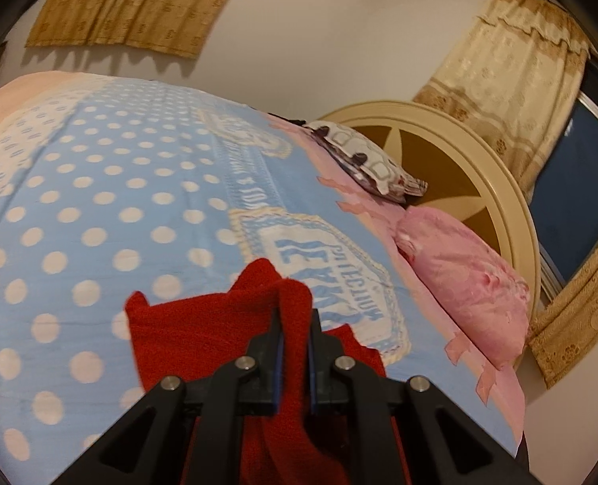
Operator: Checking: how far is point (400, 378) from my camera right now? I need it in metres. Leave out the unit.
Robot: 0.287
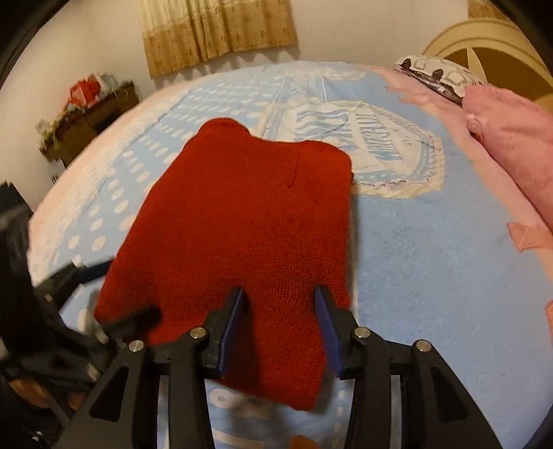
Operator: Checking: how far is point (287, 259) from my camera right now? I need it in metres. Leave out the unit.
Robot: 0.130
